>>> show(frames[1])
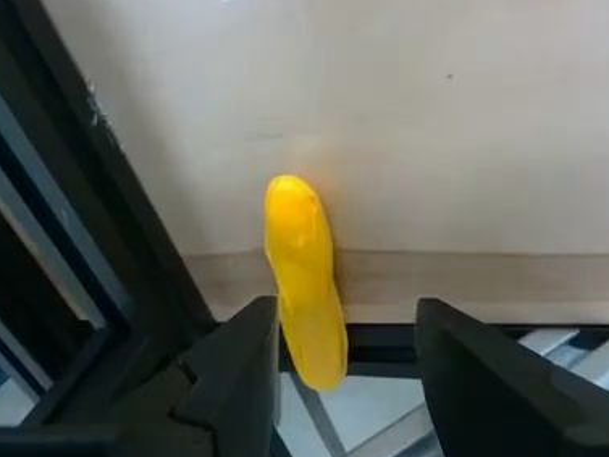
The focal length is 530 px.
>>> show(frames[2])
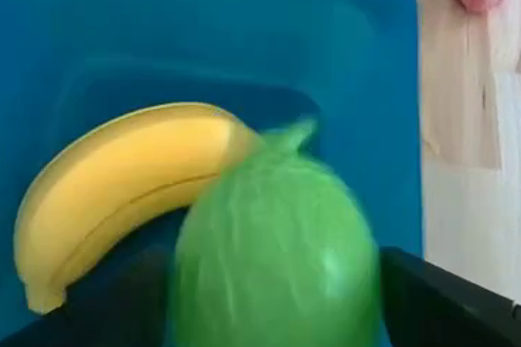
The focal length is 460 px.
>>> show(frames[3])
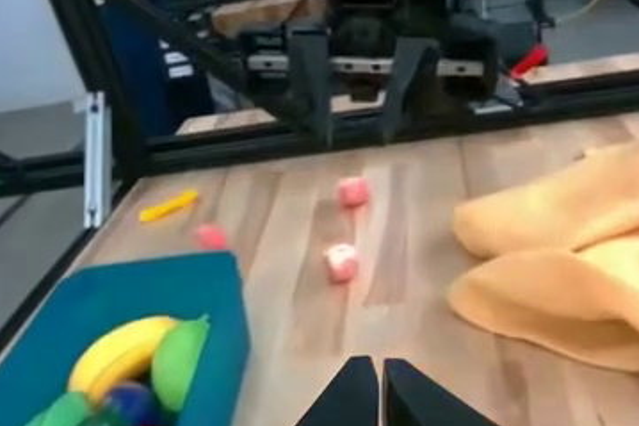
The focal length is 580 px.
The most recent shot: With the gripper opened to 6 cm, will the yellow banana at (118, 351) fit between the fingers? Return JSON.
{"estimate": true}
